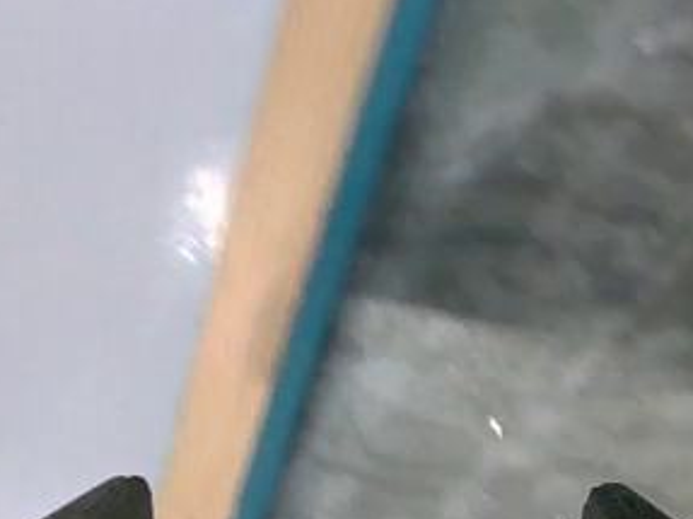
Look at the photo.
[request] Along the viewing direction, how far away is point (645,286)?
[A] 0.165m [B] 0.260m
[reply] [A] 0.165m
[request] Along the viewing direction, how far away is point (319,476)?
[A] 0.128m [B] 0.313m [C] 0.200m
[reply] [C] 0.200m
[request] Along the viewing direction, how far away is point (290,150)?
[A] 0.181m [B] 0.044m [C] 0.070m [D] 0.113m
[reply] [A] 0.181m
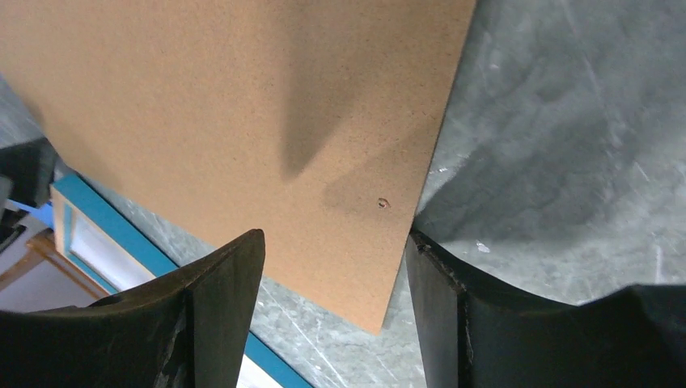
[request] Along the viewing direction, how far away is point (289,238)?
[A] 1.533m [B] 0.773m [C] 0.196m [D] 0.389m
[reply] [C] 0.196m
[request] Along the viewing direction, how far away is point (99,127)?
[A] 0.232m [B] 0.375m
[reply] [A] 0.232m
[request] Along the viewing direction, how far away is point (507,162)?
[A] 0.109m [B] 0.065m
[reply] [A] 0.109m
